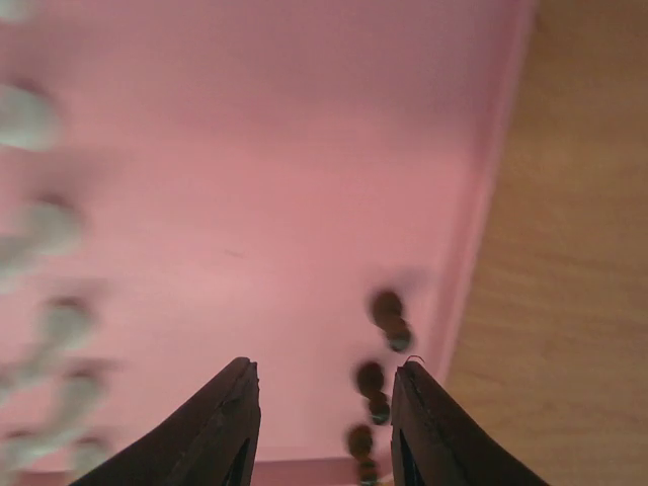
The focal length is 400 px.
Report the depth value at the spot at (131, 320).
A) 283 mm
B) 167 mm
B
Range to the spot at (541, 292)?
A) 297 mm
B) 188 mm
B
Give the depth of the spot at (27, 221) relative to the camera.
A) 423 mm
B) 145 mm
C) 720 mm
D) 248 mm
B
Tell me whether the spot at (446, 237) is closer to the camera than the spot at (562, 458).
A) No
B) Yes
B
